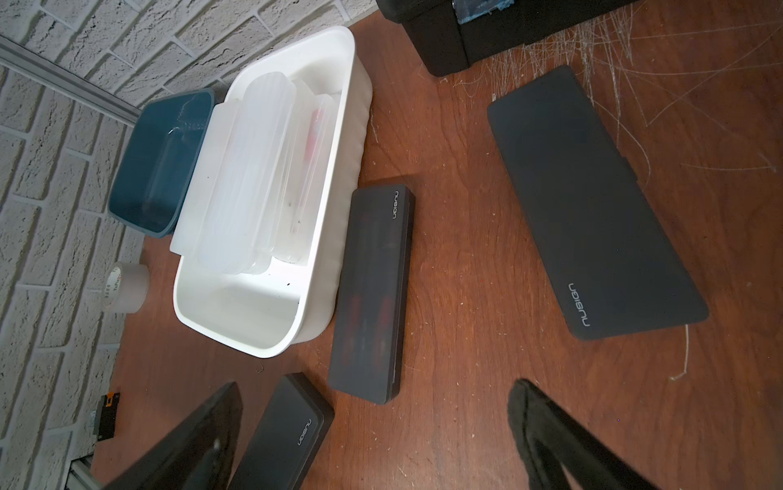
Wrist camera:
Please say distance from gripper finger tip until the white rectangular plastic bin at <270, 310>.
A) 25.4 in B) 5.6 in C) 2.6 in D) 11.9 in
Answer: D
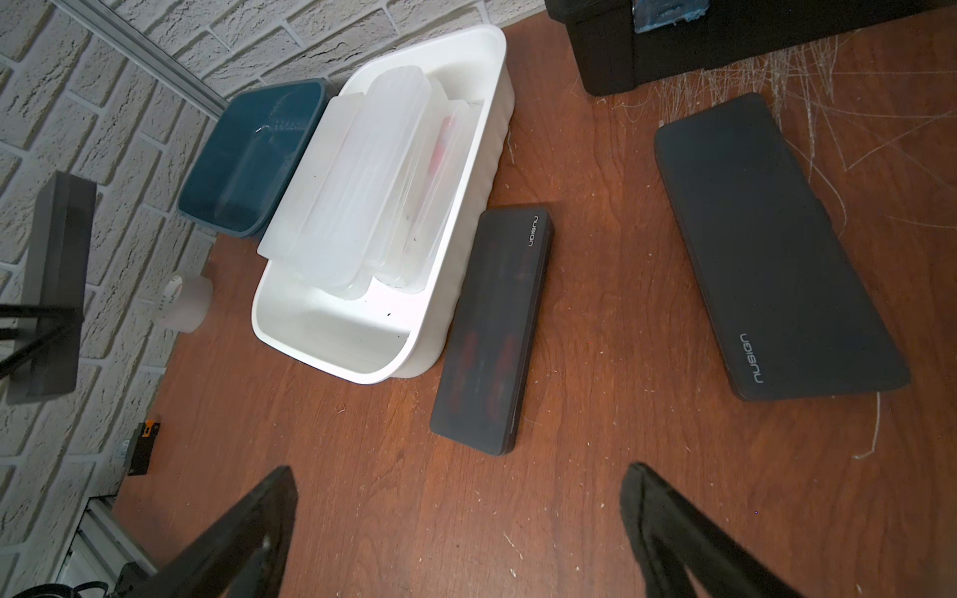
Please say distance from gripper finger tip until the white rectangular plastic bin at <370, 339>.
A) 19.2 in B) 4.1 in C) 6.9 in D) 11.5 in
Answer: D
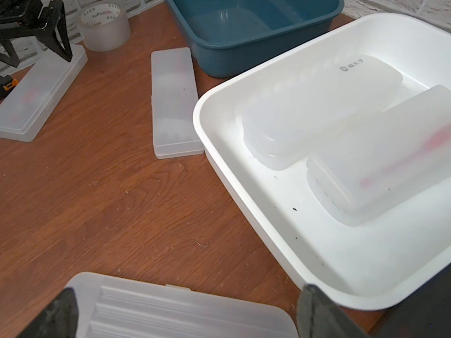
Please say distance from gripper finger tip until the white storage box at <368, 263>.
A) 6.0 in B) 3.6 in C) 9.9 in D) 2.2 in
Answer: C
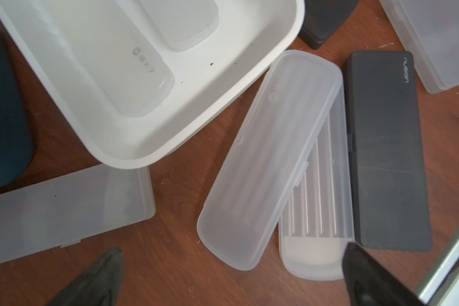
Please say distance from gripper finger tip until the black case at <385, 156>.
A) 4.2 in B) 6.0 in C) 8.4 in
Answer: C
